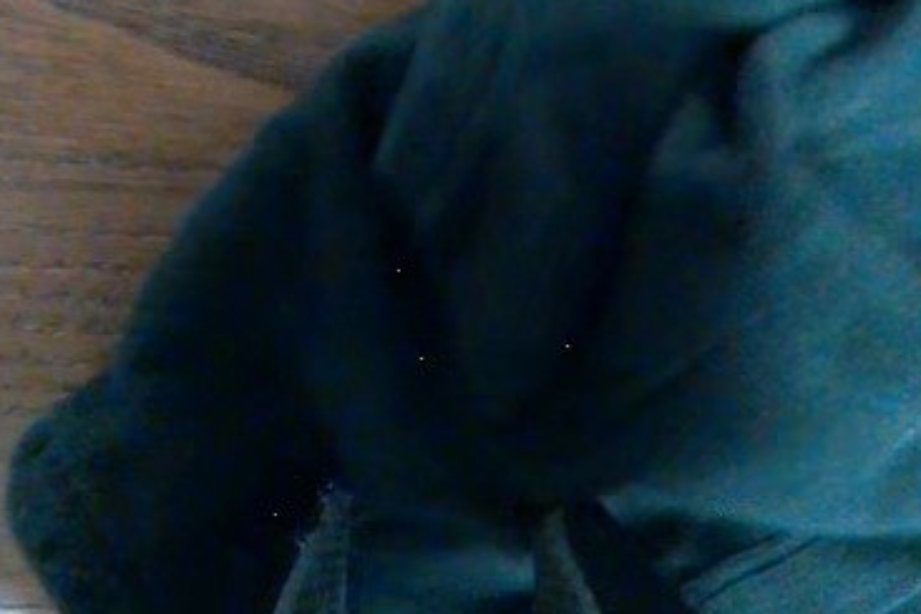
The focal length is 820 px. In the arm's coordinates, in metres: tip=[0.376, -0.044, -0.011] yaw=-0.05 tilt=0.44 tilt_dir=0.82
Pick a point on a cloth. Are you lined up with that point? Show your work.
Cloth: pixel (635, 252)
Spot straight below the gripper: (413, 515)
Error right in the image ≈ 0.025 m
Error up in the image ≈ 0.030 m
Image right, in the arm's axes = (cos(yaw), sin(yaw)) = (cos(-0.05), sin(-0.05)) = (0.999, -0.050)
Image up, in the arm's axes = (-sin(yaw), cos(yaw)) = (0.050, 0.999)
Move = error right · image right + error up · image up = 0.025 · (0.999, -0.050) + 0.030 · (0.050, 0.999) = (0.026, 0.029) m
New position = tip + move = (0.376, -0.044) + (0.026, 0.029) = (0.402, -0.015) m
Distance to move = √(0.026² + 0.029²) = 0.039 m
Lined up (within 0.02 m)? 0.039 ≥ 0.02, so no
